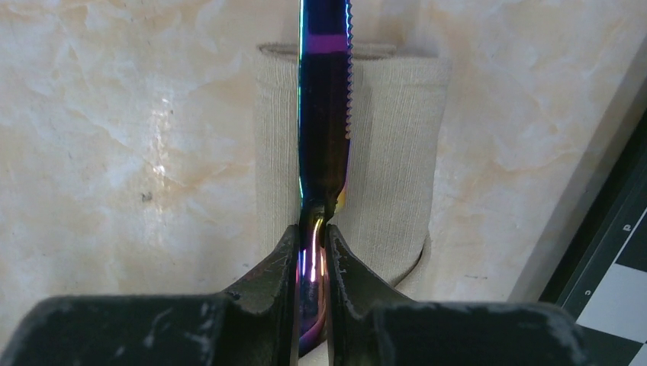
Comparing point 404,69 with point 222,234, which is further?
point 222,234

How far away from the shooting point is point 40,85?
16.6 cm

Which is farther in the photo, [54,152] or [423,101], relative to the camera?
[54,152]

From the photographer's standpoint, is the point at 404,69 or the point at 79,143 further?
the point at 79,143

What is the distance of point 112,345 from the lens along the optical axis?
0.031 m

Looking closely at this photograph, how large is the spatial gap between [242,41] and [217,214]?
9.0 cm

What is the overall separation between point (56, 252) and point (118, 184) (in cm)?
6.4

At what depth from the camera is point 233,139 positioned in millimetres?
167

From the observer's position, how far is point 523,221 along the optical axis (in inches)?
6.70

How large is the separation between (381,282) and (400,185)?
0.074m

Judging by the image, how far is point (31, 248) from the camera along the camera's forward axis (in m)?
0.194

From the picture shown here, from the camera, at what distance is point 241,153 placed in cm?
16.9

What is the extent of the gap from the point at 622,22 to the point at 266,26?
0.512ft

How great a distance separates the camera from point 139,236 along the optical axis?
0.615ft

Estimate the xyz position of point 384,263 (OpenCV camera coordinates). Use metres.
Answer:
(0.029, 0.038, 0.161)

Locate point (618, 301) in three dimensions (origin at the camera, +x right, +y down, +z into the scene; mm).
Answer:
(142, 56, 157)

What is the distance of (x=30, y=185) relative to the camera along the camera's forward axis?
0.182 metres

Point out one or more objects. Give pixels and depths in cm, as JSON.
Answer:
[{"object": "purple-blue knife", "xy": [324, 115], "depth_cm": 13.0}, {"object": "chessboard", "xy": [618, 275], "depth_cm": 15.3}]
